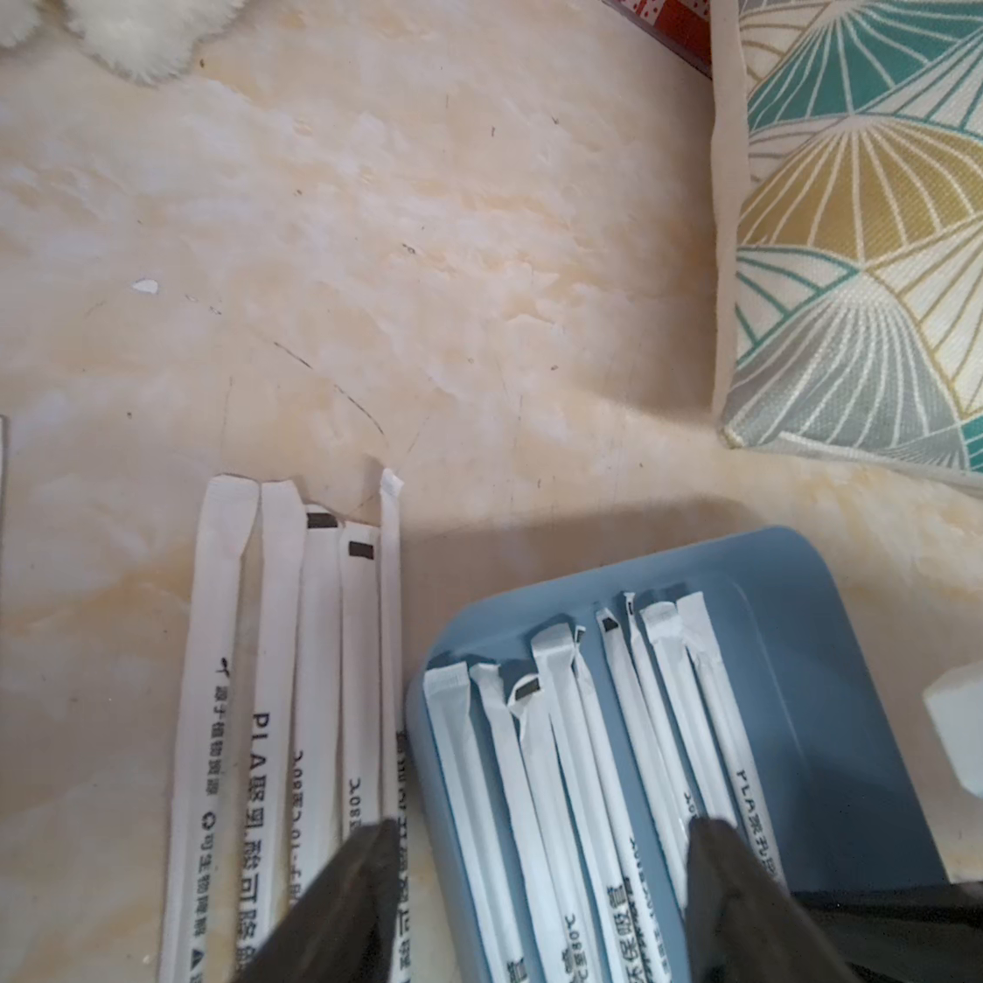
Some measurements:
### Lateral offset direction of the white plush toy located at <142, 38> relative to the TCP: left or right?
Left, as far as I can tell.

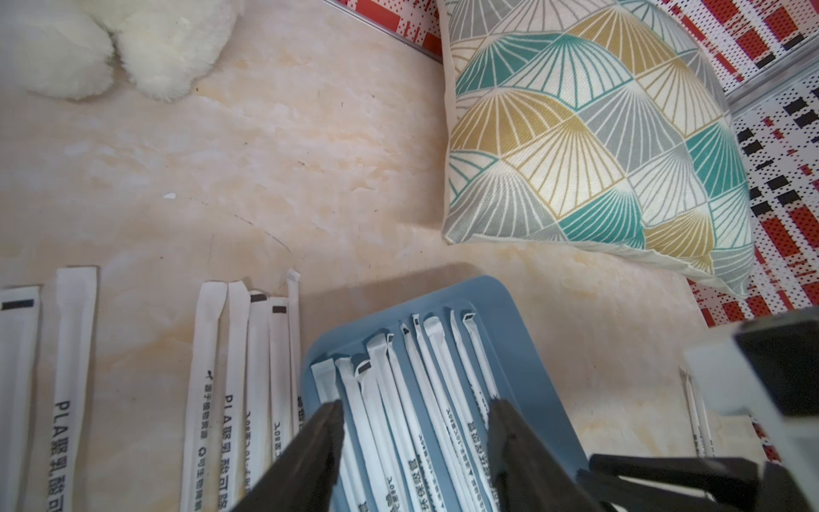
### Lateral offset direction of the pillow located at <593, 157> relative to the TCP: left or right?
Right, as far as I can tell.

